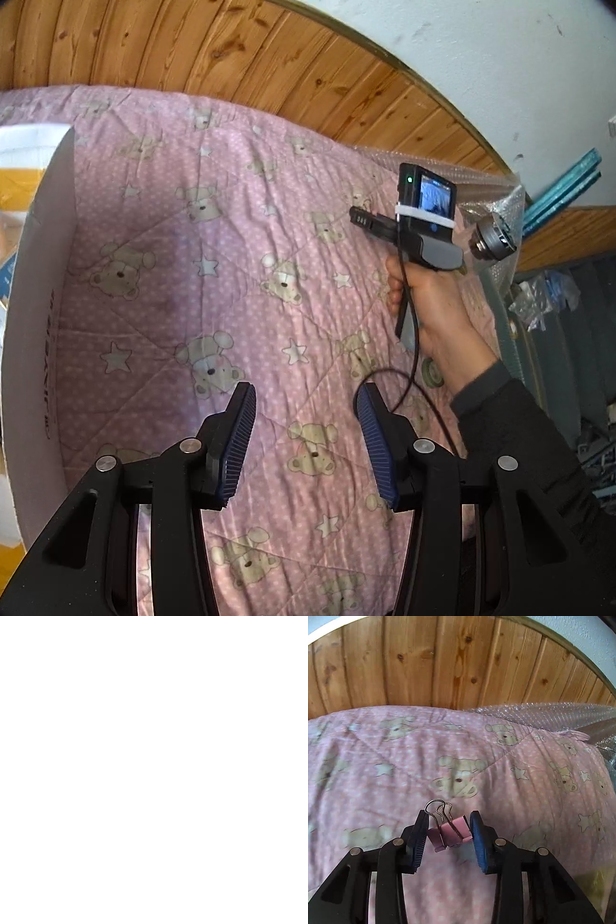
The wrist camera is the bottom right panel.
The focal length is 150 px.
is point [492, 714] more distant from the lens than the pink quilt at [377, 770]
yes
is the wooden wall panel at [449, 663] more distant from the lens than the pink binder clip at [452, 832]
yes
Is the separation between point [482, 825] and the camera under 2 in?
no
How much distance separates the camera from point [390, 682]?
Roughly 21.2 cm from the viewpoint.
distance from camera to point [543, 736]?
About 27.7 cm.
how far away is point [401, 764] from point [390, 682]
About 17.2 cm apart.
